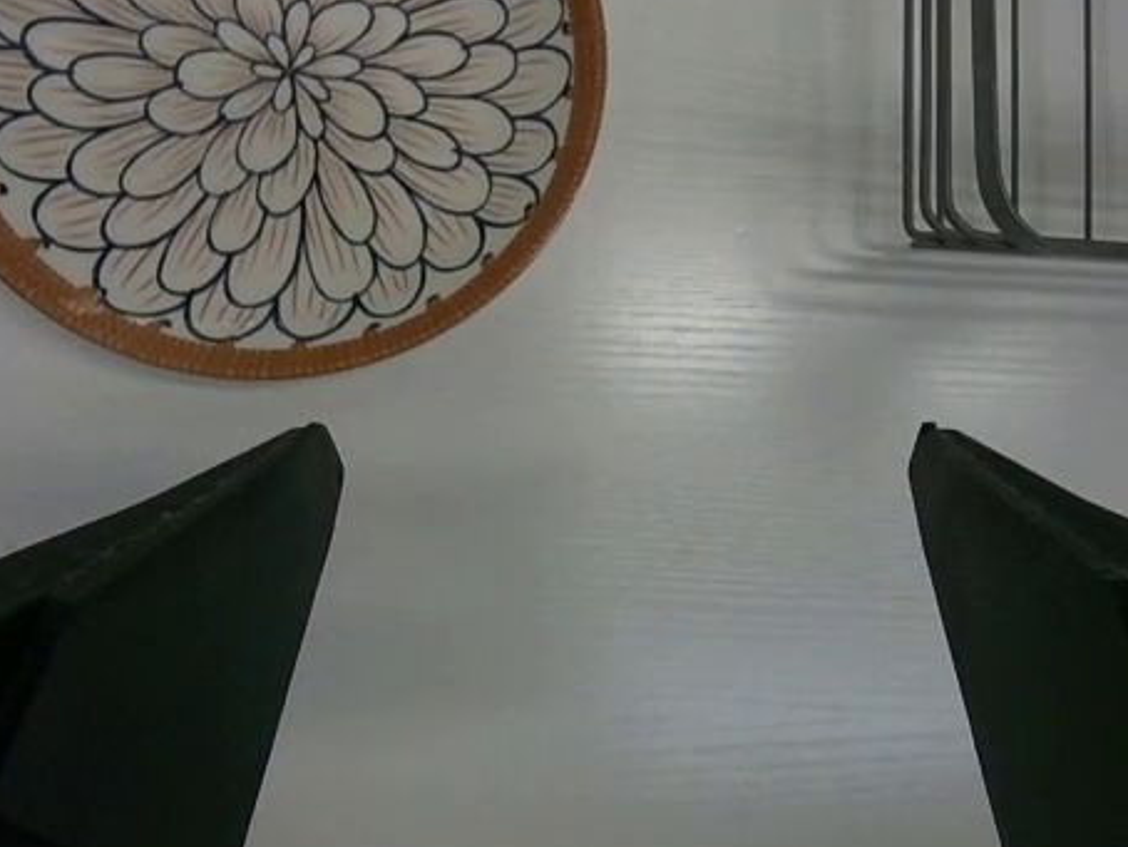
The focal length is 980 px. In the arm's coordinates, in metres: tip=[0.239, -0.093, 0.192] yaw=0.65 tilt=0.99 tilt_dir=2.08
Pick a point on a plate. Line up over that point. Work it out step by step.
Plate: at (247, 18)
Where the gripper would land: (523, 442)
Error right in the image: about -0.092 m
Error up in the image: about 0.139 m
Image right, in the arm's axes = (cos(yaw), sin(yaw)) = (cos(0.65), sin(0.65)) = (0.796, 0.605)
Image up, in the arm's axes = (-sin(yaw), cos(yaw)) = (-0.605, 0.796)
Move = error right * image right + error up * image up = -0.092 * (0.796, 0.605) + 0.139 * (-0.605, 0.796) = (-0.157, 0.055) m
Target = tip + move = (0.239, -0.093) + (-0.157, 0.055) = (0.082, -0.038) m
Distance to move = sqrt((-0.157)^2 + 0.055^2) = 0.166 m
Already lined up (within 0.02 m)? 0.166 >= 0.02, so no
